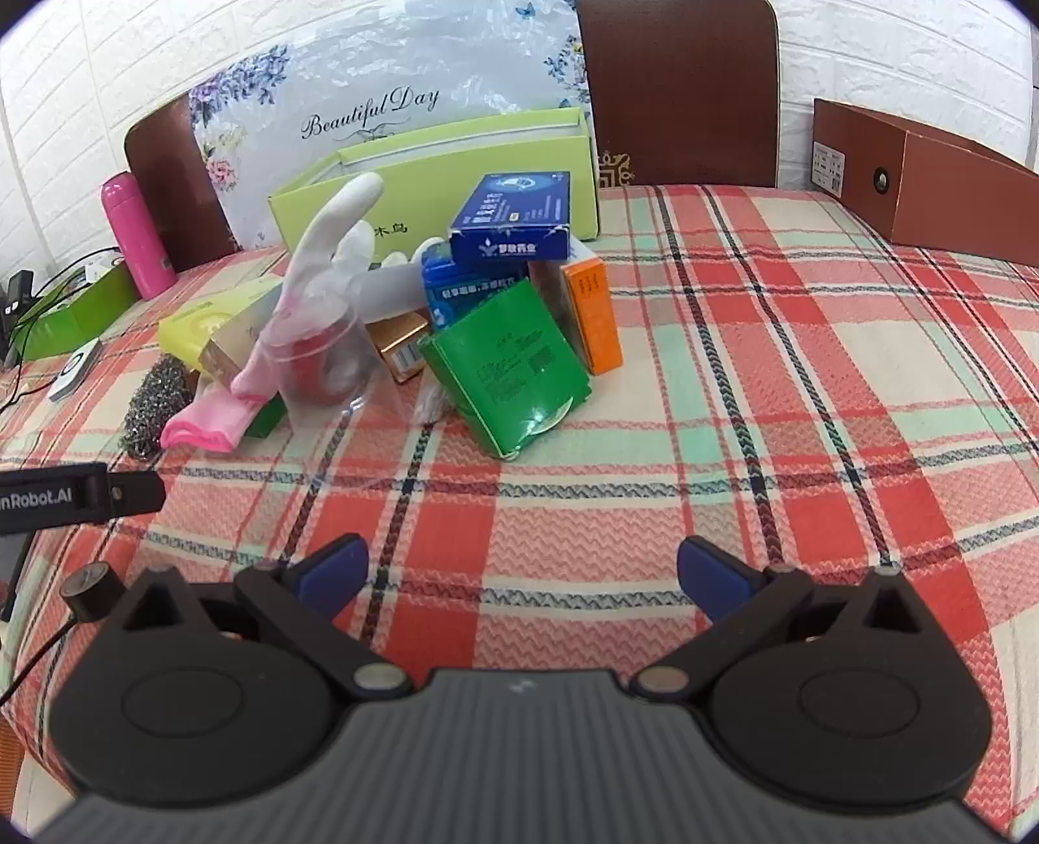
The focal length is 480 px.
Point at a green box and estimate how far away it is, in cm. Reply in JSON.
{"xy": [506, 367], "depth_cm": 21.6}
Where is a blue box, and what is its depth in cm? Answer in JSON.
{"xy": [517, 215], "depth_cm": 21.7}
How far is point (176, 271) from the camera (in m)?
0.59
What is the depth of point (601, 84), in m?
0.40
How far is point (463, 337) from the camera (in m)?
0.20
